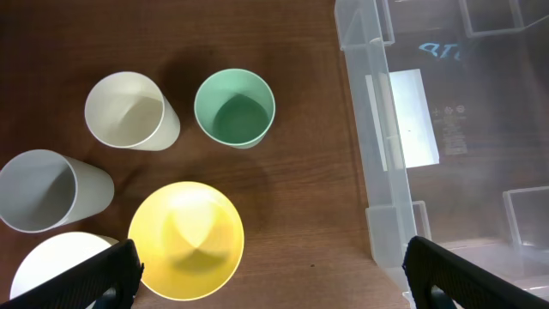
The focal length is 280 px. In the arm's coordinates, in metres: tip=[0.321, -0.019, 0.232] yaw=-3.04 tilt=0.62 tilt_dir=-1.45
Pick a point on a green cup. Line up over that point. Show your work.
Green cup: at (235, 98)
Going straight down, the gripper lands at: (275, 217)
Error right in the image ≈ -0.050 m
Error up in the image ≈ 0.140 m
Image right, in the arm's axes = (cos(yaw), sin(yaw)) = (cos(-3.04), sin(-3.04)) = (-0.995, -0.101)
Image up, in the arm's axes = (-sin(yaw), cos(yaw)) = (0.101, -0.995)
Move = error right * image right + error up * image up = -0.050 * (-0.995, -0.101) + 0.140 * (0.101, -0.995) = (0.064, -0.134) m
Target = tip + move = (0.321, -0.019) + (0.064, -0.134) = (0.385, -0.153) m
Distance to move = sqrt(0.064^2 + (-0.134)^2) = 0.148 m
Lined up before moving (within 0.02 m)? 0.148 >= 0.02, so no
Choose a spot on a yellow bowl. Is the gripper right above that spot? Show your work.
Yellow bowl: at (185, 227)
Going straight down, the gripper lands at: (275, 217)
Error right in the image ≈ -0.107 m
Error up in the image ≈ -0.014 m
Image right, in the arm's axes = (cos(yaw), sin(yaw)) = (cos(-3.04), sin(-3.04)) = (-0.995, -0.101)
Image up, in the arm's axes = (-sin(yaw), cos(yaw)) = (0.101, -0.995)
Move = error right * image right + error up * image up = -0.107 * (-0.995, -0.101) + (-0.014) * (0.101, -0.995) = (0.105, 0.025) m
Target = tip + move = (0.321, -0.019) + (0.105, 0.025) = (0.426, 0.006) m
Distance to move = sqrt(0.105^2 + 0.025^2) = 0.108 m
Lined up (within 0.02 m)? 0.108 >= 0.02, so no
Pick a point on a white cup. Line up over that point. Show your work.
White cup: at (132, 120)
Going straight down, the gripper lands at: (275, 217)
Error right in the image ≈ -0.173 m
Error up in the image ≈ 0.111 m
Image right, in the arm's axes = (cos(yaw), sin(yaw)) = (cos(-3.04), sin(-3.04)) = (-0.995, -0.101)
Image up, in the arm's axes = (-sin(yaw), cos(yaw)) = (0.101, -0.995)
Move = error right * image right + error up * image up = -0.173 * (-0.995, -0.101) + 0.111 * (0.101, -0.995) = (0.183, -0.093) m
Target = tip + move = (0.321, -0.019) + (0.183, -0.093) = (0.504, -0.112) m
Distance to move = sqrt(0.183^2 + (-0.093)^2) = 0.205 m
Lined up before moving (within 0.02 m)? 0.205 >= 0.02, so no
